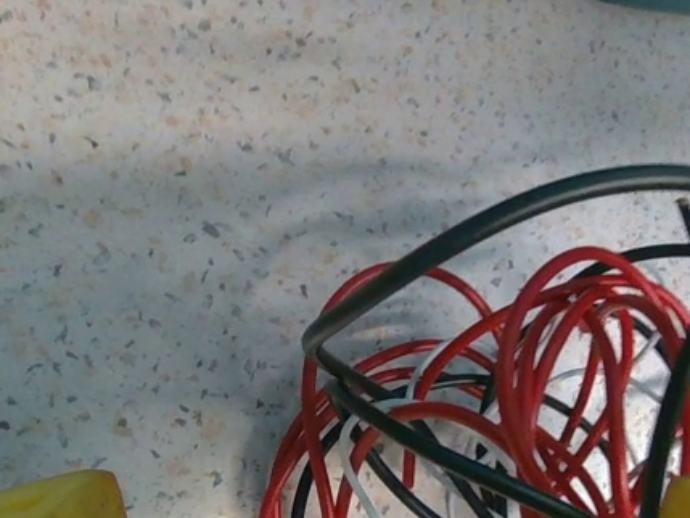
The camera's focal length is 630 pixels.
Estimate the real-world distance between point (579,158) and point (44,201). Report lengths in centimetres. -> about 19.2 cm
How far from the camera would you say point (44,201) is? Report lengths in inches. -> about 5.7 in
